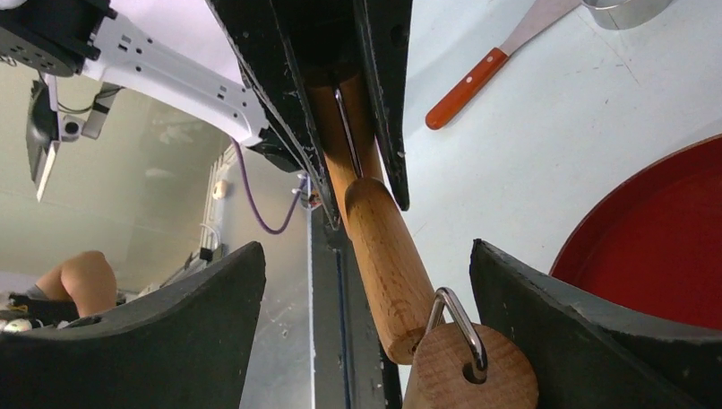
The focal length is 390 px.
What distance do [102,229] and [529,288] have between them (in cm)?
138.4

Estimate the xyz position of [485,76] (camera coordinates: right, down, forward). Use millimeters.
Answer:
(141, -145, 432)

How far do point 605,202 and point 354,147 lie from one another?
8.57 inches

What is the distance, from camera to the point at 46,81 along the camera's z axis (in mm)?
650

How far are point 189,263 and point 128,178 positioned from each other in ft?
1.358

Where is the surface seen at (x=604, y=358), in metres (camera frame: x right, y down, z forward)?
(0.041, 0.026, 0.064)

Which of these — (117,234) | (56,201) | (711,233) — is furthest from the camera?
(117,234)

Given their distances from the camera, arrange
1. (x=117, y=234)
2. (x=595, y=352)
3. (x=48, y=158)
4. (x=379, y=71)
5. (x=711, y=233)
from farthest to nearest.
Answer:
(x=117, y=234) → (x=48, y=158) → (x=711, y=233) → (x=379, y=71) → (x=595, y=352)

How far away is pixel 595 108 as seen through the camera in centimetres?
33.6

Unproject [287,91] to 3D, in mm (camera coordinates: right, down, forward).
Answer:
(-29, -44, 152)

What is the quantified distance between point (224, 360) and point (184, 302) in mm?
28

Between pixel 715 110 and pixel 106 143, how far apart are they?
3.989 ft

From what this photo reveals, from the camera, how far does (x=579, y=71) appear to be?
14.13 inches

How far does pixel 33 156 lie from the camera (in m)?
0.743

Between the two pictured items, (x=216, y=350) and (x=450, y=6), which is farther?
(x=450, y=6)

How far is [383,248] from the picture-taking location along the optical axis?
0.150m

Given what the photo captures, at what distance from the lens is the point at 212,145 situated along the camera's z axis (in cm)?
113.4

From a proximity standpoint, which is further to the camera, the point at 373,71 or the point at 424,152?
the point at 424,152

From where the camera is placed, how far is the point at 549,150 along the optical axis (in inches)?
14.06

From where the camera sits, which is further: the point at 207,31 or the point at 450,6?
the point at 207,31

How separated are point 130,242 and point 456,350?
138.5cm

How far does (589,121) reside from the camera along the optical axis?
33.6cm

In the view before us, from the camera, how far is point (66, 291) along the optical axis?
1.001 metres
